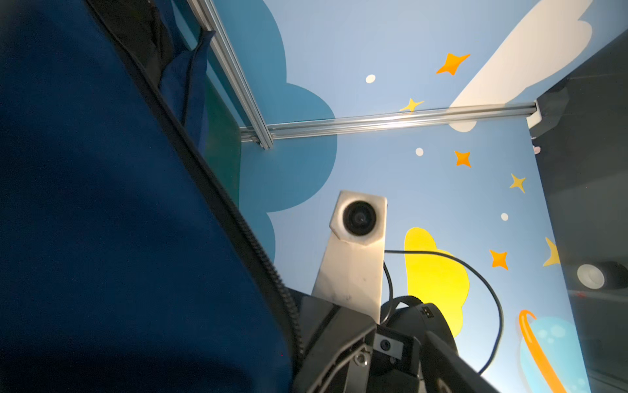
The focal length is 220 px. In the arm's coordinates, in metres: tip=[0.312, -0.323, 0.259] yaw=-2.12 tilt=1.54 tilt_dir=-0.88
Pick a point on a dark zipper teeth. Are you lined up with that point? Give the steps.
Dark zipper teeth: at (299, 339)
Where the gripper would land, going straight down: (307, 343)
Error right in the image: about -0.022 m
Error up in the image: about -0.005 m
Image right, in the arm's axes = (cos(yaw), sin(yaw)) = (cos(-2.12), sin(-2.12)) = (-0.522, -0.853)
Image up, in the arm's axes = (-sin(yaw), cos(yaw)) = (0.853, -0.522)
Move = error right * image right + error up * image up = -0.022 * (-0.522, -0.853) + (-0.005) * (0.853, -0.522) = (0.007, 0.021) m
New position = tip + move = (0.312, -0.323) + (0.007, 0.021) = (0.319, -0.302) m
Length of the move = sqrt(0.007^2 + 0.021^2) = 0.022 m
Lined up (within 0.02 m)? 0.022 >= 0.02, so no
